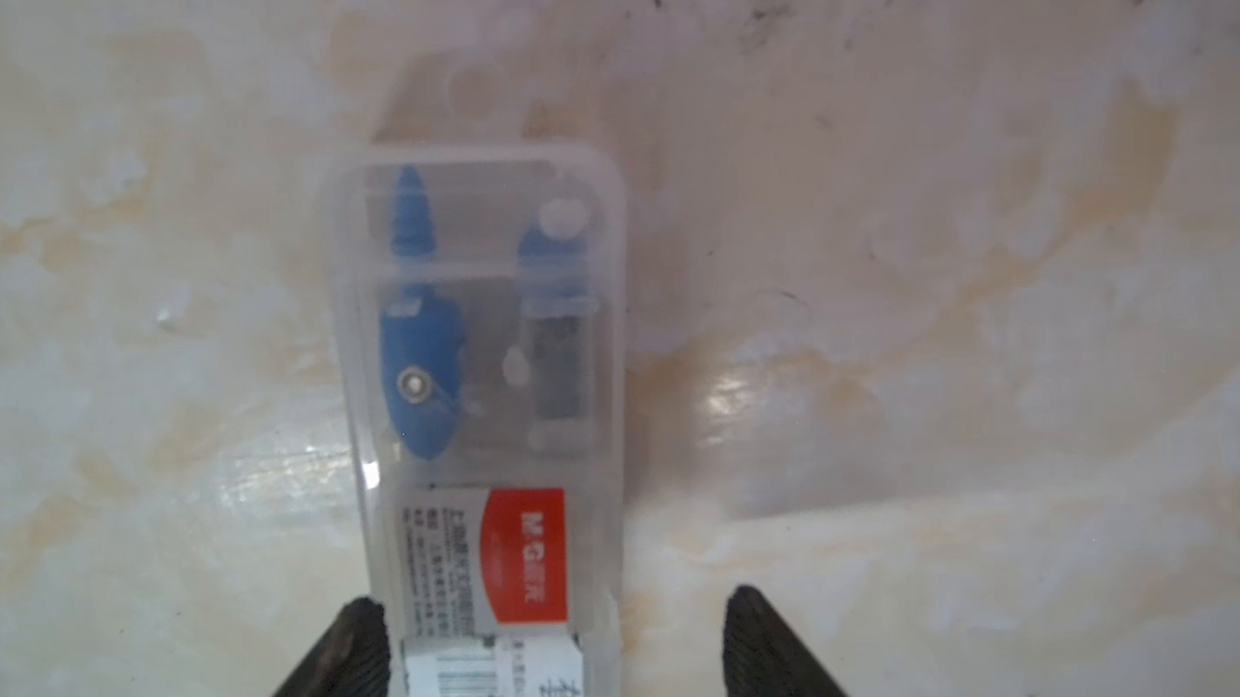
How wide does the red label at pixel (521, 552) measure? Use cm.
1.3 cm
How big is the red label at pixel (521, 552) along its longest side? Use cm.
2.1 cm
What's the distance from my viewpoint to the red label at pixel (521, 552)? Use cm.
9.0 cm
